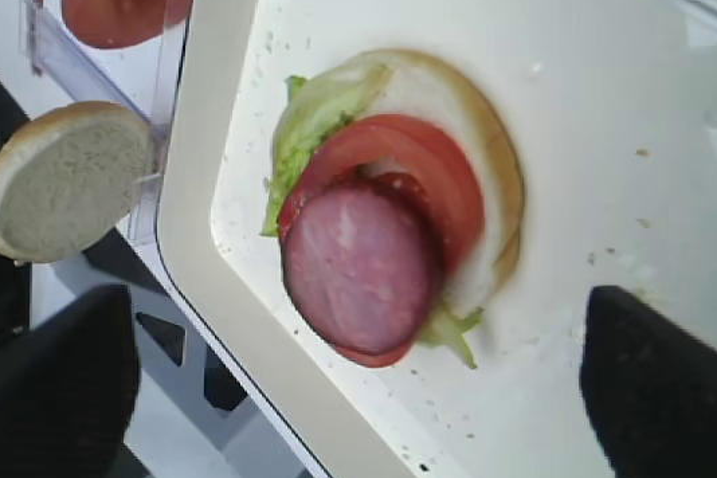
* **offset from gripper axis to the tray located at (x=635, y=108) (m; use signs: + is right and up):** (0.071, 0.024)
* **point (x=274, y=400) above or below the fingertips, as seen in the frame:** below
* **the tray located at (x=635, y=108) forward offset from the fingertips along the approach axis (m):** 0.062
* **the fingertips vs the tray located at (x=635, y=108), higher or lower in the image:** lower
